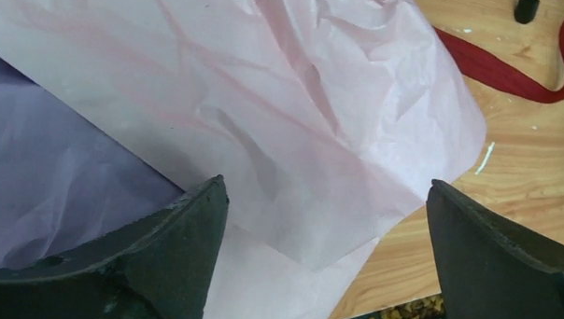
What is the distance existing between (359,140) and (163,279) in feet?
0.377

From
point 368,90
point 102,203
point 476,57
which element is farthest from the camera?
point 476,57

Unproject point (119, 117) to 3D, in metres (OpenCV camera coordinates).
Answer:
(-0.060, -0.016, 0.157)

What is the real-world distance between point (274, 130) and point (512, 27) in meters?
0.259

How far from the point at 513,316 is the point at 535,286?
0.042 ft

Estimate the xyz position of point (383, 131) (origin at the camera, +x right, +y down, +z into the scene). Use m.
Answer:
(0.050, -0.014, 0.193)

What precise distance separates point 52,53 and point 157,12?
0.037m

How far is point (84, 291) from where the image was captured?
0.067 m

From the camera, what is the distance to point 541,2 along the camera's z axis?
0.323m

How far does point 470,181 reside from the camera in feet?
1.039

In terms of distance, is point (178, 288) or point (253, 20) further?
point (253, 20)

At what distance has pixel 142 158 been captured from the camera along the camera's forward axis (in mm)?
164

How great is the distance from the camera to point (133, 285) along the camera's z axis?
82 millimetres

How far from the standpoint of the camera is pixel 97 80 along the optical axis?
15.1 cm

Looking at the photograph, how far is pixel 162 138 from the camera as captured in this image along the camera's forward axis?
0.534ft

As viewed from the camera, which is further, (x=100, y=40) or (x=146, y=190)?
(x=146, y=190)

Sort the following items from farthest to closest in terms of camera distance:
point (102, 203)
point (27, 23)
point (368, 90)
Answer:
1. point (368, 90)
2. point (102, 203)
3. point (27, 23)

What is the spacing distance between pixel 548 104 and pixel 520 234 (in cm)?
33.0

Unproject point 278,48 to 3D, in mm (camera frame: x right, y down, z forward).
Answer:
(-1, -46, 166)

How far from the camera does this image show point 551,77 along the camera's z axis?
344mm

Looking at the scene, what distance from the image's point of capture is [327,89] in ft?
0.569

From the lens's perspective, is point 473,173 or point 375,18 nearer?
point 375,18

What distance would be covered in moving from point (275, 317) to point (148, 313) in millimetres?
134
